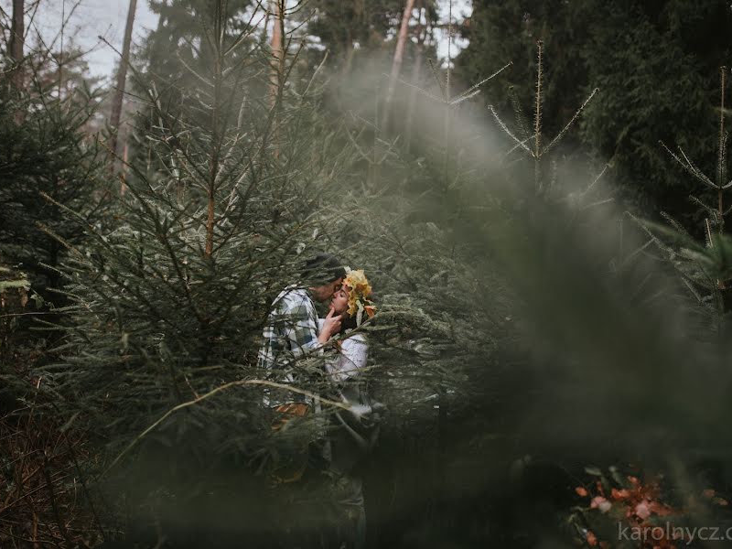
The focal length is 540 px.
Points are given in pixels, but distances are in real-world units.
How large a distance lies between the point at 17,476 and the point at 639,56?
30.0 feet

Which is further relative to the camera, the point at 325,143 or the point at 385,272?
the point at 325,143

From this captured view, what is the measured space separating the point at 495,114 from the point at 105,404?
2.20m

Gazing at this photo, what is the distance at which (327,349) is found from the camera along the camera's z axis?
3.22 meters

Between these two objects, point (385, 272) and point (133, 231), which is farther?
point (385, 272)

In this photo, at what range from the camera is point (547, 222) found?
0.48 metres

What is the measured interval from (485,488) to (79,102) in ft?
23.5

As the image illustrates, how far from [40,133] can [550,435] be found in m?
6.46

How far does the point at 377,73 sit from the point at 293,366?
43.7 feet

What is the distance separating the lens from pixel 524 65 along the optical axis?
12.2 metres

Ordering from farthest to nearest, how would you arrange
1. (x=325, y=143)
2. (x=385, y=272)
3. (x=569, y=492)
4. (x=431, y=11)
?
1. (x=431, y=11)
2. (x=325, y=143)
3. (x=385, y=272)
4. (x=569, y=492)

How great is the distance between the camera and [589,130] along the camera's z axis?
858 centimetres

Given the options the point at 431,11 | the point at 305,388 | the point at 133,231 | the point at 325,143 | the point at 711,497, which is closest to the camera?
the point at 711,497

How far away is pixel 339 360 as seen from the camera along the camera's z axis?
352 centimetres

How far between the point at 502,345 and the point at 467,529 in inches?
11.7

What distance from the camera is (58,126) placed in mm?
5833

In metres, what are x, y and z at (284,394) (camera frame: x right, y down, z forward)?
(-0.39, 0.57, 2.59)

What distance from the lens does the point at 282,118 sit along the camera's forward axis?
3.40m

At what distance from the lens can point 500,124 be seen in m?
2.41

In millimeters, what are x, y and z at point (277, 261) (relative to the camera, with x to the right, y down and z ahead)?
(-446, -67, 2748)

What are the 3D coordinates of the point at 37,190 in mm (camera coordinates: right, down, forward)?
(-3406, -867, 5642)

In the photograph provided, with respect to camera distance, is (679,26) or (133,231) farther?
(679,26)

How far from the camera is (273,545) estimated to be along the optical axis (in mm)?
2293
